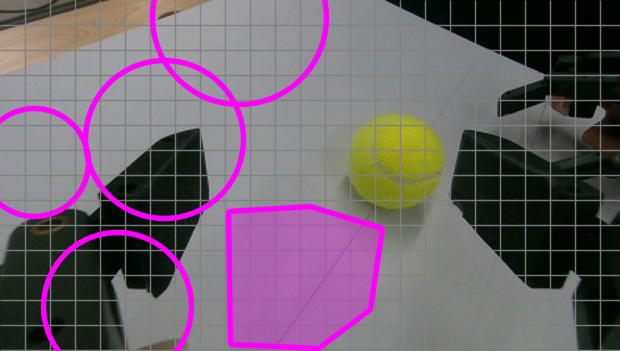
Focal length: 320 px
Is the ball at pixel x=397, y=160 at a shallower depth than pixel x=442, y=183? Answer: yes
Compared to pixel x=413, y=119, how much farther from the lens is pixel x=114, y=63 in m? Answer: 0.078 metres
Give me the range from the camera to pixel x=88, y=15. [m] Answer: 0.365 metres
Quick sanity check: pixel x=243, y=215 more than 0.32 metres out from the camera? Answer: no
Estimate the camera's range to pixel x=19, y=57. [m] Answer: 0.304 metres
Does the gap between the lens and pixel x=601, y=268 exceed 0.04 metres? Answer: yes
